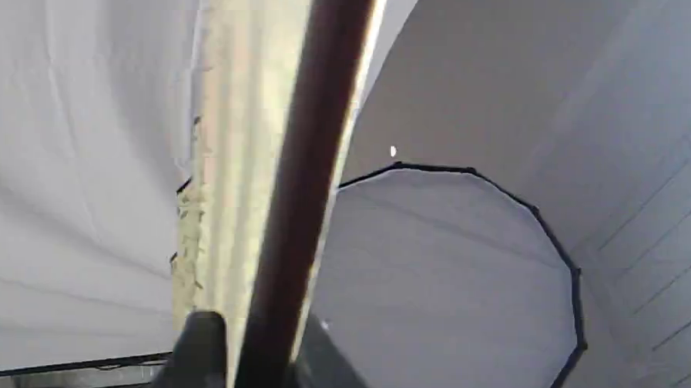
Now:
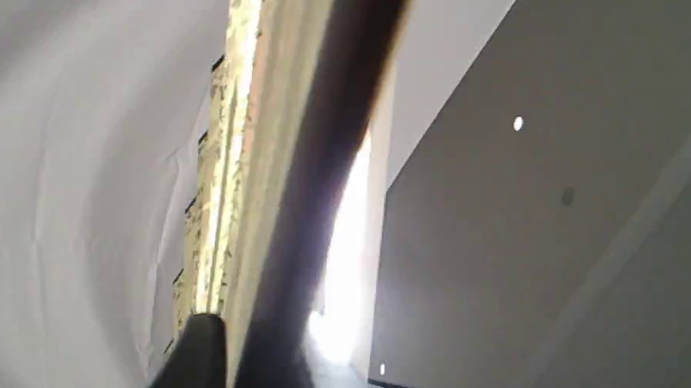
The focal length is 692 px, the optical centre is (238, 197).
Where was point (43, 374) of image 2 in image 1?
[82, 202]
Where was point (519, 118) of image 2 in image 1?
out of view
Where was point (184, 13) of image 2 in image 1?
out of view
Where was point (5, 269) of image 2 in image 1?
[24, 97]
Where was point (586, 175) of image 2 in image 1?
out of view
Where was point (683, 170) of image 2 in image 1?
out of view
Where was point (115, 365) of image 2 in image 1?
[155, 184]
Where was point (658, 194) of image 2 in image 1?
out of view
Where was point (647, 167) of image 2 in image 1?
out of view
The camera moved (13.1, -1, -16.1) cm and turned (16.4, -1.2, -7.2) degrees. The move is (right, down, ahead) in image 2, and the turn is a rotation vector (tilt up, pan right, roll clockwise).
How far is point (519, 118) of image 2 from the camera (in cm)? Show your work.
In image 1: out of view, so can't triangulate
Depth ≈ 319.4 cm
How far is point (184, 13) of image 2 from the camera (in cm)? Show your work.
In image 1: out of view, so can't triangulate
Depth ≈ 128.6 cm
